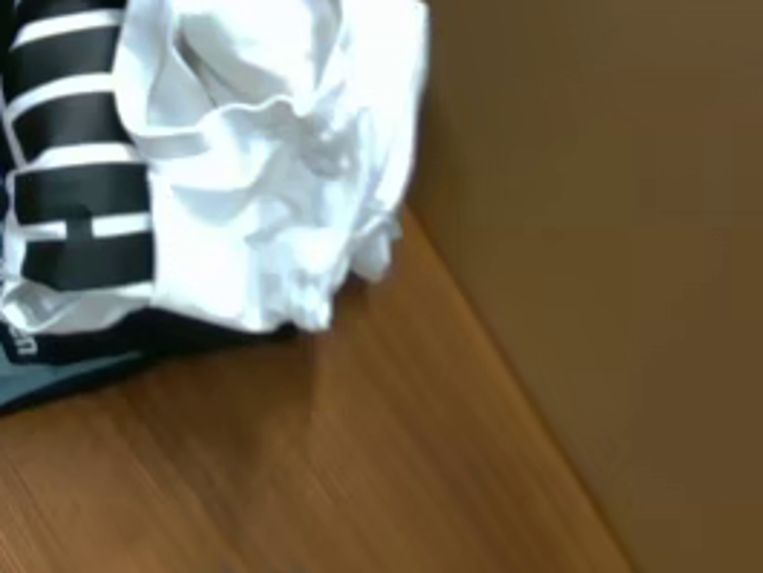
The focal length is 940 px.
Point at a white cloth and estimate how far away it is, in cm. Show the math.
Location: (269, 67)
Opposite edges: (116, 102), (424, 66)
Span in the image = sqrt((424 - 116)^2 + (102 - 66)^2) = 310 px
Physical span ≈ 12.8 cm
Depth = focal length * physical span / span in the image = 940 * 12.8 / 310 = 38.8 cm
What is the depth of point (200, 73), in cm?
37.4
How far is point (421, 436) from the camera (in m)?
0.587
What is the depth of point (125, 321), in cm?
41.5
